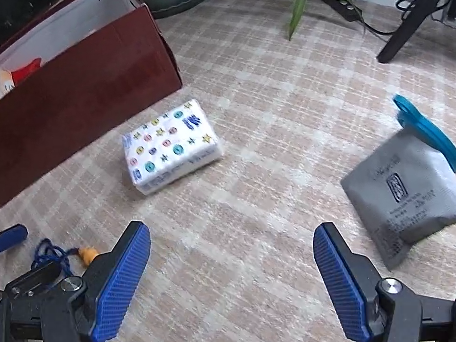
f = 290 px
- A person facing toward the camera: which side of the grey pouch is the white patterned pack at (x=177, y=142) on for them, right or left?
- Right
- After a left-right flip of the picture, where would the grey pouch sit relative to the white patterned pack: left or right?
- Left
